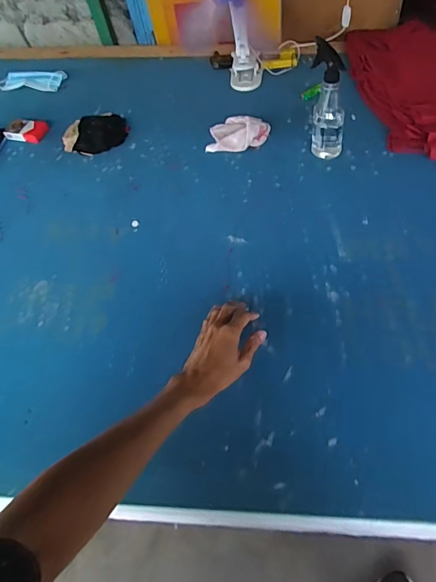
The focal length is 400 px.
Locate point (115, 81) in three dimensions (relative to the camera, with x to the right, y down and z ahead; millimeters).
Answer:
(-295, -618, 1135)

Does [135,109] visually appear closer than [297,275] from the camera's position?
No

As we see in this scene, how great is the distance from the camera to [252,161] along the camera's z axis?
0.90 metres

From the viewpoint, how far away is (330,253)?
0.74m

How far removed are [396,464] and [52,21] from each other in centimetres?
165.3

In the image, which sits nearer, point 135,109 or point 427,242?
point 427,242

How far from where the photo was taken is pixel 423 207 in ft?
2.45

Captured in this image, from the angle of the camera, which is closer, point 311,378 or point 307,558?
point 311,378

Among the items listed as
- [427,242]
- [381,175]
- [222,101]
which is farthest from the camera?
[222,101]

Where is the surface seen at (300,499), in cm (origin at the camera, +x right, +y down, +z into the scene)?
(11.3, 26.4, 56.4)

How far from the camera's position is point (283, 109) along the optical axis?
0.98m

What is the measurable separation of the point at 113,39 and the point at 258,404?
4.444 ft

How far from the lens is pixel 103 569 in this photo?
1.34 meters

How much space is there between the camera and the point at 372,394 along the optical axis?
2.003 ft

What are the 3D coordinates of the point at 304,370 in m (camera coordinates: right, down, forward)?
(0.141, 0.118, 0.643)

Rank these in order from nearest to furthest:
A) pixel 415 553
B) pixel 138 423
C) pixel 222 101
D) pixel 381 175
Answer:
pixel 138 423
pixel 381 175
pixel 222 101
pixel 415 553

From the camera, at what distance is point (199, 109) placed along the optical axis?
103.5 centimetres

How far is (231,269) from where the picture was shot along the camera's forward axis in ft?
2.48

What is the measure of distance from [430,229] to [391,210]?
3.23 inches

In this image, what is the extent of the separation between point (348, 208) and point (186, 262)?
1.127 ft

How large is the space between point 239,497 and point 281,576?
2.919 feet

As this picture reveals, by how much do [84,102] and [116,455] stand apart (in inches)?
37.56

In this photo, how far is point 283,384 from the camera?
637 mm
